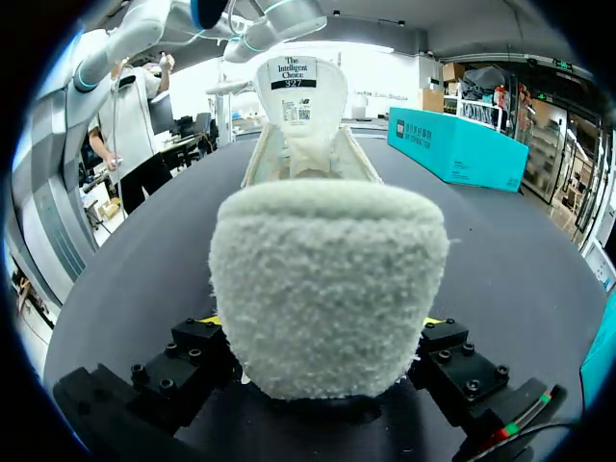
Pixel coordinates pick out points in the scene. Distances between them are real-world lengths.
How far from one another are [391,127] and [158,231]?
683 millimetres

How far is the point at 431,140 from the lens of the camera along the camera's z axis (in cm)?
36.6

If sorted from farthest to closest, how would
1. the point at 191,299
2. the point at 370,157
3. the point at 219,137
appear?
1. the point at 219,137
2. the point at 370,157
3. the point at 191,299

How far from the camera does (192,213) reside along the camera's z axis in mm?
263

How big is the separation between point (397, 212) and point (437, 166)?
41.9cm

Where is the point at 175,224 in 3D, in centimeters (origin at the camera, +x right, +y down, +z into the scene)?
(-21.2, -1.8, 23.9)

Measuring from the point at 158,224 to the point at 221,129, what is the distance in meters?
1.99

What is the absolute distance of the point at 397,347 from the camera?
0.05 meters

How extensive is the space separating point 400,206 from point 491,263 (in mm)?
210

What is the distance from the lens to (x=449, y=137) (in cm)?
30.2

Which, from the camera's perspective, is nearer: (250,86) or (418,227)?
(418,227)

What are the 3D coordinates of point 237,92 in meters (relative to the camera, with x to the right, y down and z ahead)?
(-0.781, -1.342, 1.410)

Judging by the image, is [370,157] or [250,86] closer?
[370,157]

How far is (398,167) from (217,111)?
77.83 inches

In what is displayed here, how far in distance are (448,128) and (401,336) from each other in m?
0.41

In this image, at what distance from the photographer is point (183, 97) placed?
2769 millimetres

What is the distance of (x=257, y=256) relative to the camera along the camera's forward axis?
0.05 m

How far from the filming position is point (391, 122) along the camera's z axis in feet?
1.85

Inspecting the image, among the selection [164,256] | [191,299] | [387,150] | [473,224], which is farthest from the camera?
[387,150]

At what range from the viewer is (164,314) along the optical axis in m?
0.13

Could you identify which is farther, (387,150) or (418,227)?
(387,150)

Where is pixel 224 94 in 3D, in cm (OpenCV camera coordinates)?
(-89.8, -132.5, 138.0)

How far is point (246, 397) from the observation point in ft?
0.28
